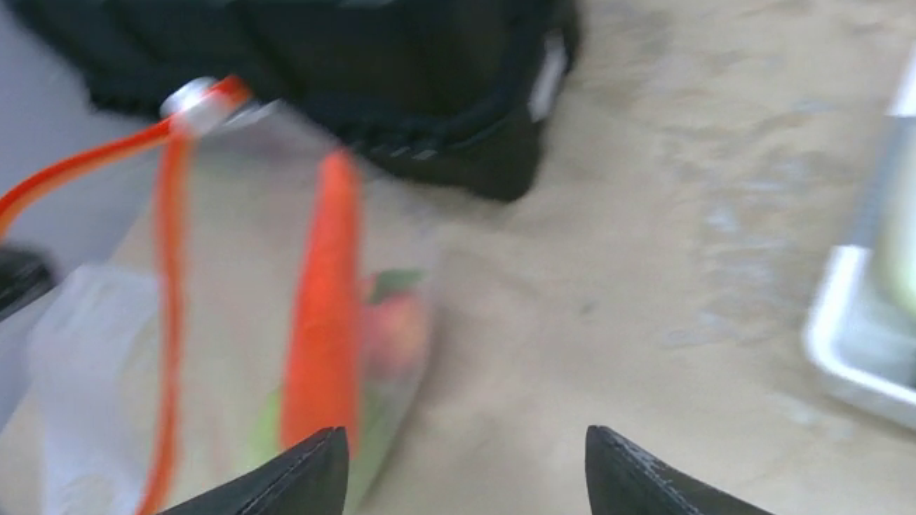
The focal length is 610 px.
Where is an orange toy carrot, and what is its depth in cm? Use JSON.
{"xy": [321, 382], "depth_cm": 30.6}
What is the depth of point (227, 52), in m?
0.39
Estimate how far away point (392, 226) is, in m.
0.51
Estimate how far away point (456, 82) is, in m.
0.34
